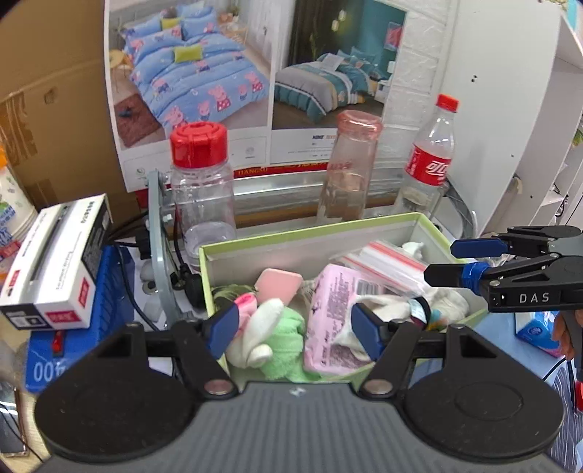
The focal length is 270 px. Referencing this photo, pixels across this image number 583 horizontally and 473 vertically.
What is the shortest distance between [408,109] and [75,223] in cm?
53.8

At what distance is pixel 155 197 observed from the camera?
24.6 cm

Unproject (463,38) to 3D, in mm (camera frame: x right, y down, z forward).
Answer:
(287, -357, 305)

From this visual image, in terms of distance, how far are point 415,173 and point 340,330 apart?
247 mm

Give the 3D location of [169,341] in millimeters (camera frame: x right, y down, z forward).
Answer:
(-46, 35, 83)

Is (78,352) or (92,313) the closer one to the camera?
(78,352)

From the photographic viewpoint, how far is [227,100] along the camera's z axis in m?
0.30

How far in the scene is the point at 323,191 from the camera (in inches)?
13.62

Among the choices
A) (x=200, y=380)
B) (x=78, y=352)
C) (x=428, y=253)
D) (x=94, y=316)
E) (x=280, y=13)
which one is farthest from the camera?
(x=428, y=253)

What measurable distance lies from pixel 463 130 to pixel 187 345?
507 mm

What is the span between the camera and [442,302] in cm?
26.6

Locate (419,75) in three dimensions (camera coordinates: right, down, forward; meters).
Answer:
(0.216, -0.300, 0.385)

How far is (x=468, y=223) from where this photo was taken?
1.156ft

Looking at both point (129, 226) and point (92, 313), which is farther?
point (129, 226)

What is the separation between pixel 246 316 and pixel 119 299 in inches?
6.16

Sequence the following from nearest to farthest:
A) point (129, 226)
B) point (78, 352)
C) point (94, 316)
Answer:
point (78, 352) → point (94, 316) → point (129, 226)

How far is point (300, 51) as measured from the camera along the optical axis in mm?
289

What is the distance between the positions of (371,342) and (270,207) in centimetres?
26.9

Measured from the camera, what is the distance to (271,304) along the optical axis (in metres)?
0.21

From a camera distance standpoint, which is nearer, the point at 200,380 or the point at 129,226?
the point at 200,380

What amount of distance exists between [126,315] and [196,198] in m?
0.16

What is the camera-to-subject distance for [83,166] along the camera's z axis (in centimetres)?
27.0

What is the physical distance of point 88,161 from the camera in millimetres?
269
